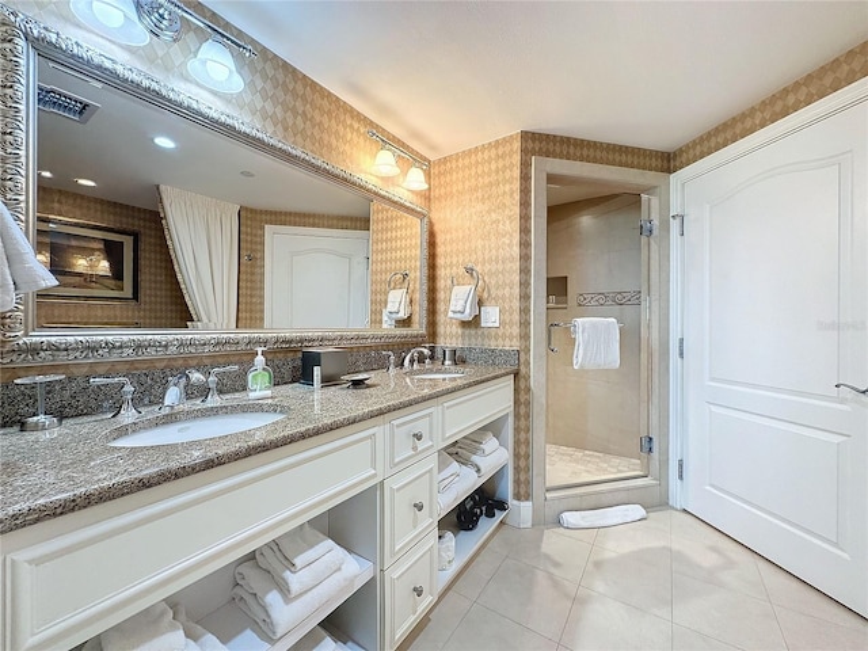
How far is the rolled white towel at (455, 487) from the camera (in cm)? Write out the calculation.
Endpoints: (474, 470), (438, 516)
Real span ≈ 25.2 cm
Span in the image = √((474 - 438)² + (516 - 470)²) = 58 px
Focal length ≈ 370 px
Depth = focal length × real span / span in the image = 370 × 25.2 / 58 = 160.8 cm
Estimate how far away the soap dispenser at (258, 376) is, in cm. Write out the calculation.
Endpoints: (260, 347), (260, 399)
Real span ≈ 17.8 cm
Span in the image = 399 - 347 = 52 px
Depth = focal length × real span / span in the image = 370 × 17.8 / 52 = 126.7 cm
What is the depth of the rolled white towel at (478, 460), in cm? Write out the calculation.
Endpoints: (449, 453), (507, 452)
Real span ≈ 29.4 cm
Span in the image = √((507 - 449)² + (453 - 452)²) = 58 px
Depth = focal length × real span / span in the image = 370 × 29.4 / 58 = 187.6 cm
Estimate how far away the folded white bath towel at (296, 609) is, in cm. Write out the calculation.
Endpoints: (253, 619), (344, 549)
Real span ≈ 30.1 cm
Span in the image = √((344 - 253)² + (619 - 549)²) = 115 px
Depth = focal length × real span / span in the image = 370 × 30.1 / 115 = 96.8 cm
